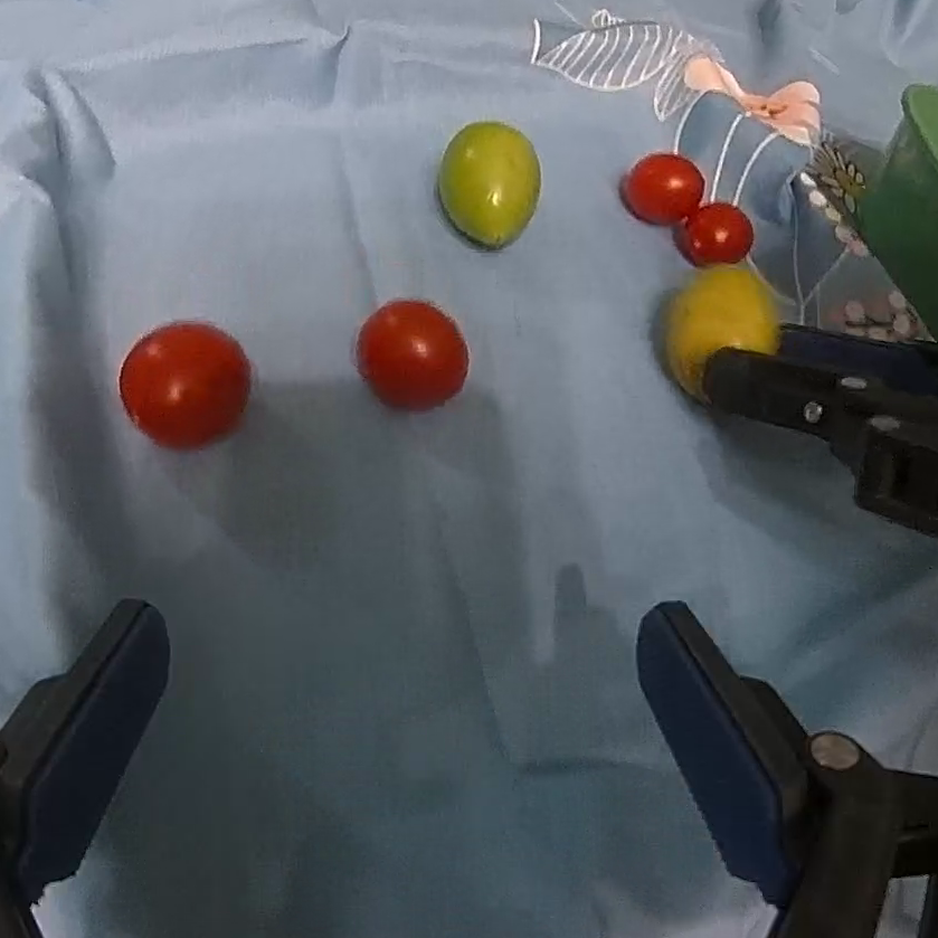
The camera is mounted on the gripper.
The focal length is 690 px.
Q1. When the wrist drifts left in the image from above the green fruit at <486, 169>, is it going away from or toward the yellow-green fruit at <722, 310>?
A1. Away from

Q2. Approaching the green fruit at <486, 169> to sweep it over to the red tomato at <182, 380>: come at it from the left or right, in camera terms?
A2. Right

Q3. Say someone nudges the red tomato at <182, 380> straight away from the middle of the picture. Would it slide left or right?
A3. Left

